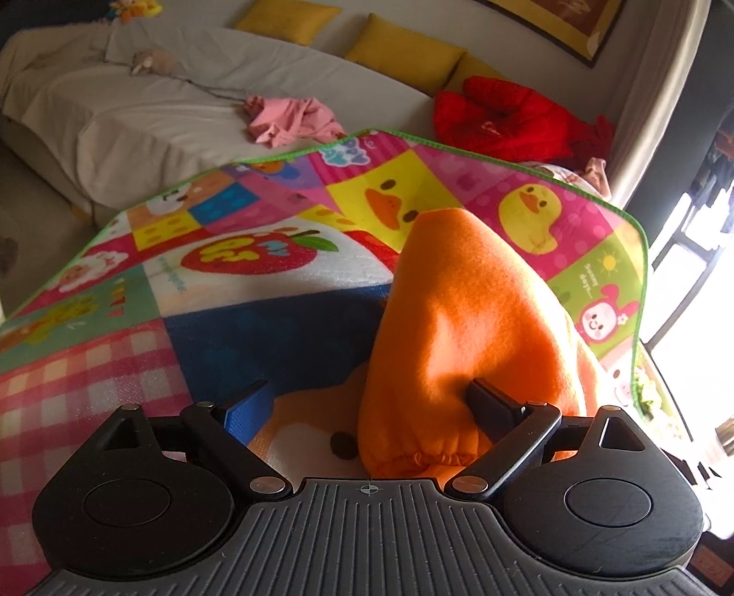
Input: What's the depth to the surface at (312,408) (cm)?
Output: 16.6 cm or so.
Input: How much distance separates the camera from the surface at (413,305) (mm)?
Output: Around 144 mm.
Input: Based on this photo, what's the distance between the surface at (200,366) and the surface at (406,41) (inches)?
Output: I'd say 51.2 in.
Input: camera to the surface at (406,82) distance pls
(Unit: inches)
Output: Roughly 40.3 in.
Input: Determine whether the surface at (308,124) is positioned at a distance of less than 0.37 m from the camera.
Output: No.
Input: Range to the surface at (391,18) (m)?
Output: 0.988 m.
